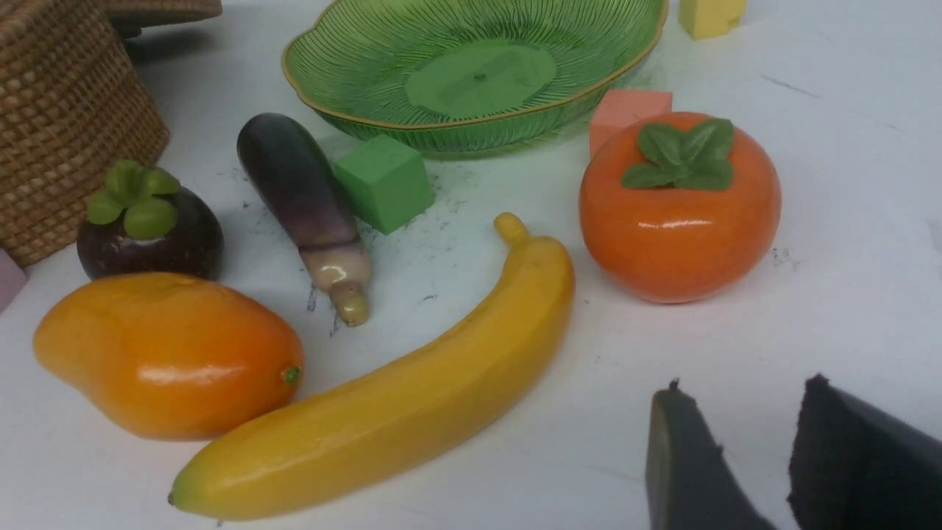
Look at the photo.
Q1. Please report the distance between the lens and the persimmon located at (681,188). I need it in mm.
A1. about 261 millimeters

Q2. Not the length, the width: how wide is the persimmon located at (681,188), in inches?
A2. about 3.2 inches

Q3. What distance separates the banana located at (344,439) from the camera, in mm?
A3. about 224 millimeters

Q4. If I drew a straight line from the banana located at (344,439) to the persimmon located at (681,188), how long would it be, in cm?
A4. about 15.7 centimeters

